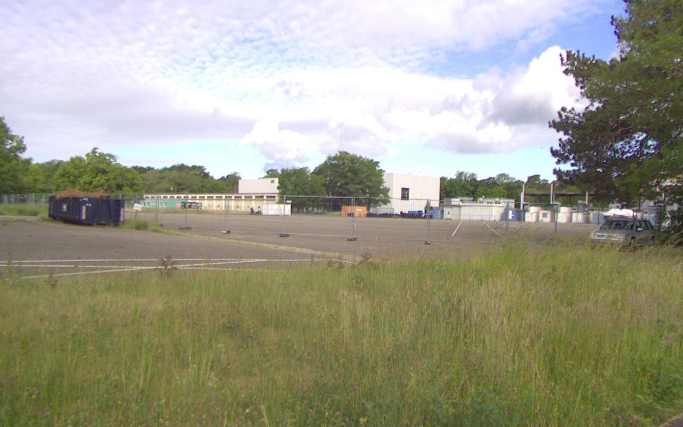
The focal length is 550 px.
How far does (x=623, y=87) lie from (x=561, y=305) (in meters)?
22.7

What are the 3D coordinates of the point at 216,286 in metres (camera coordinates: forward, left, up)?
(6.25, 1.45, -0.81)

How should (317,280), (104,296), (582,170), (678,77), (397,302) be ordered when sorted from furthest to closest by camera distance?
(582,170) → (678,77) → (317,280) → (397,302) → (104,296)

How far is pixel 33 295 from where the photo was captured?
19.9ft

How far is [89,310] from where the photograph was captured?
17.7 feet

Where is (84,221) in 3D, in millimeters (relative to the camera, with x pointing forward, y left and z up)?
(29680, 14203, -448)

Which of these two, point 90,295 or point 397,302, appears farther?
point 397,302

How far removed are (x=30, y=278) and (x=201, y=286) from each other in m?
2.61

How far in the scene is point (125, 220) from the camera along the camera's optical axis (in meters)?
32.6

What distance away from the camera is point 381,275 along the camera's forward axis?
7.89 metres

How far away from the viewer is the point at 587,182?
2924 centimetres

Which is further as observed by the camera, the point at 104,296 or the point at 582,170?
the point at 582,170

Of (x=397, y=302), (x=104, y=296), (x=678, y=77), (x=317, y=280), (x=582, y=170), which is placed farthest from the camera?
(x=582, y=170)

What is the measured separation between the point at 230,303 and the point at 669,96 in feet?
76.9

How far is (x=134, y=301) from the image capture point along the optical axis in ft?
19.1

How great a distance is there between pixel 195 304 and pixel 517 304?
3405mm

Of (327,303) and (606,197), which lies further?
(606,197)

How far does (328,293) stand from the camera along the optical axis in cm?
729

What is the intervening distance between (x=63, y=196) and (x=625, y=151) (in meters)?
33.0

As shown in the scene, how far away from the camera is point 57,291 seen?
21.7 ft

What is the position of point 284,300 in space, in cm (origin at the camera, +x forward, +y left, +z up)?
(619, 65, -95)

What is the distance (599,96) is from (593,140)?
16.8 ft

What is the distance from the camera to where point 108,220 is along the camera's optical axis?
1196 inches
